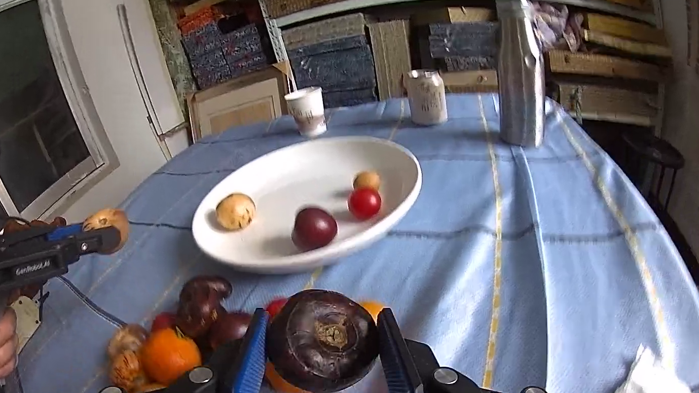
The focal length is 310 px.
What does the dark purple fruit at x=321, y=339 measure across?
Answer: 3.9 cm
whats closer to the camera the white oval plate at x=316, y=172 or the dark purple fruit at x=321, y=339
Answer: the dark purple fruit
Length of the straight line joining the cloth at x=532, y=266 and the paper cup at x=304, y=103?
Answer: 47.6 cm
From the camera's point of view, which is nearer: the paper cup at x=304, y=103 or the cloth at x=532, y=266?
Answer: the cloth
